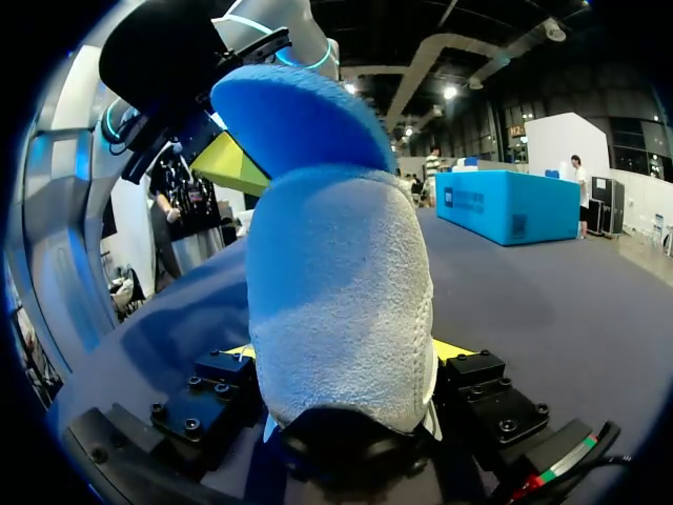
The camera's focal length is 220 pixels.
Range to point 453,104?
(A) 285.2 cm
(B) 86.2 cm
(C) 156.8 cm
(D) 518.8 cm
(D) 518.8 cm
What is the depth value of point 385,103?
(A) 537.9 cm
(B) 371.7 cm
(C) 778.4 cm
(A) 537.9 cm
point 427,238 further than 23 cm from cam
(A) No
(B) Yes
(B) Yes
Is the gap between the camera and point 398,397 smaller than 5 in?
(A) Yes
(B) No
(A) Yes
